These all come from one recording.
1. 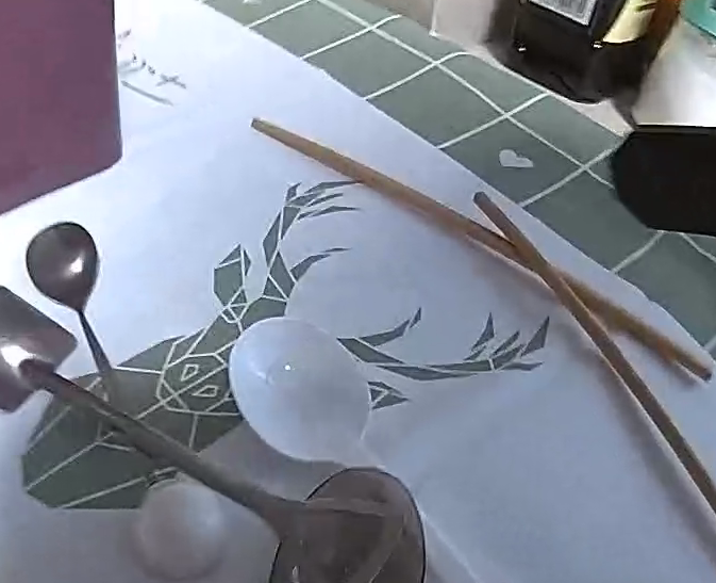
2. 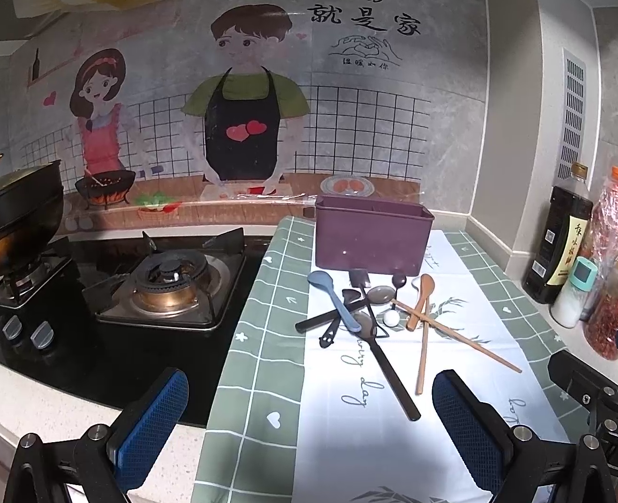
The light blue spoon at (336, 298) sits 39.6cm from the camera.
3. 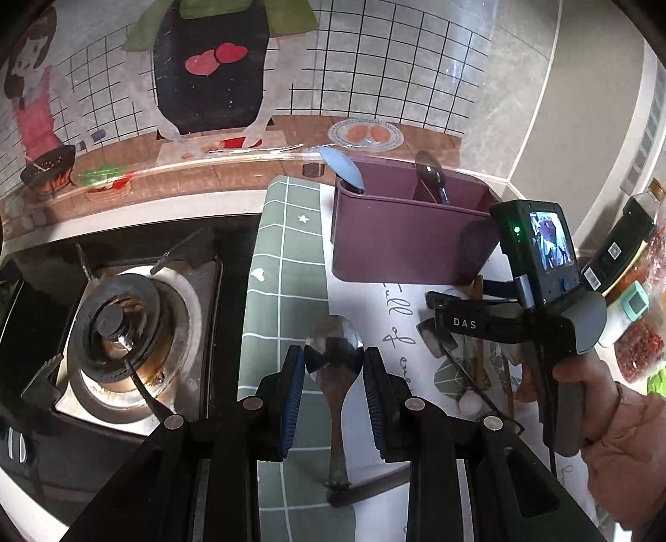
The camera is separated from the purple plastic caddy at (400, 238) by 24.0cm.
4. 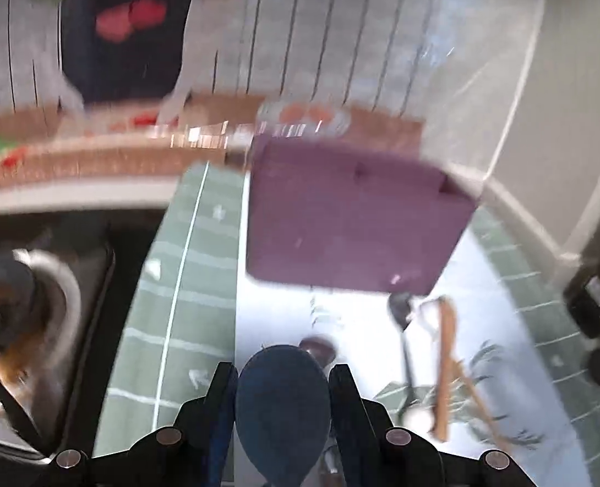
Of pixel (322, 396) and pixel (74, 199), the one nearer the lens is pixel (322, 396).
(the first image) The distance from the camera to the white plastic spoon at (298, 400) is 17.6cm.
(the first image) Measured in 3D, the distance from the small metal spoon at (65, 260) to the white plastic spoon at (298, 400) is 9.9cm.
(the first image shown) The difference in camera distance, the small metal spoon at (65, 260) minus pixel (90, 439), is 4.7cm.
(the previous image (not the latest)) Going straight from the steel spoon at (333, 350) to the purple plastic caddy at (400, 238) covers 15.3cm.
